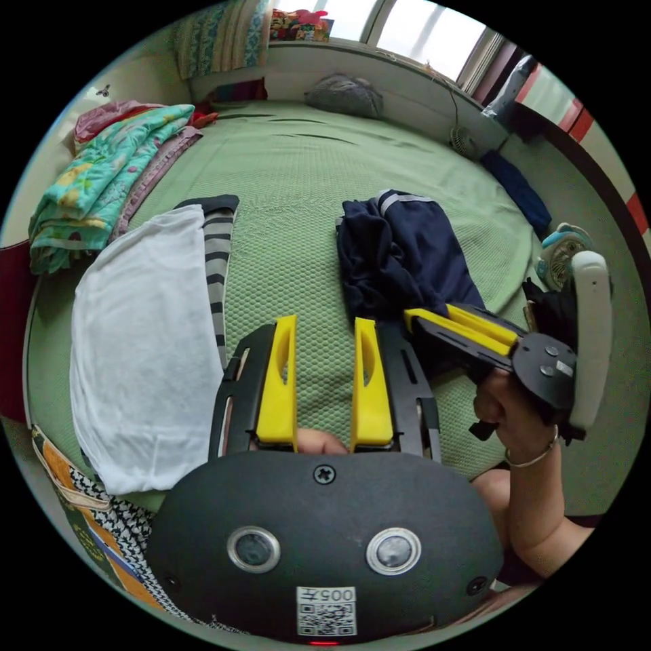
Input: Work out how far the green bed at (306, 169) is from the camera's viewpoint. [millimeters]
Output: Roughly 354 millimeters.
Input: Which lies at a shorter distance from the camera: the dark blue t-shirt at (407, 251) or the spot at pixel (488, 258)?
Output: The dark blue t-shirt at (407, 251) is nearer.
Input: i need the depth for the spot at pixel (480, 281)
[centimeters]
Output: The camera is 35.1 centimeters from the spot at pixel (480, 281).
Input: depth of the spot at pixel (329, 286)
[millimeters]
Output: Looks like 264 millimeters.
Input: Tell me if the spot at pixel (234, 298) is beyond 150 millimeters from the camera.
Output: Yes
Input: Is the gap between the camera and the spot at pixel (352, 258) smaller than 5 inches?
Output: No
